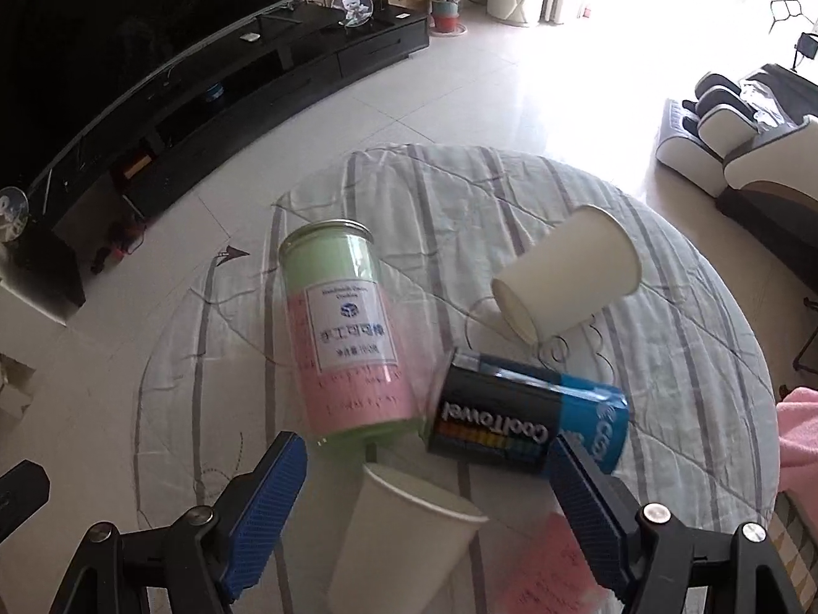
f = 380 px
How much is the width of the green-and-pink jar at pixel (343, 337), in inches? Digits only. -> 2.3
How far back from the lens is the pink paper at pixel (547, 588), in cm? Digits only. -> 16.2
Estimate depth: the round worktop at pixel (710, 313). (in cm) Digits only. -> 26.5
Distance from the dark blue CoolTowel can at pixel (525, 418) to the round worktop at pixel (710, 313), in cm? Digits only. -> 22.4
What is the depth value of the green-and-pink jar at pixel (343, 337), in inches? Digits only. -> 7.8
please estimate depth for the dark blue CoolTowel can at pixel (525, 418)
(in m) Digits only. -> 0.187
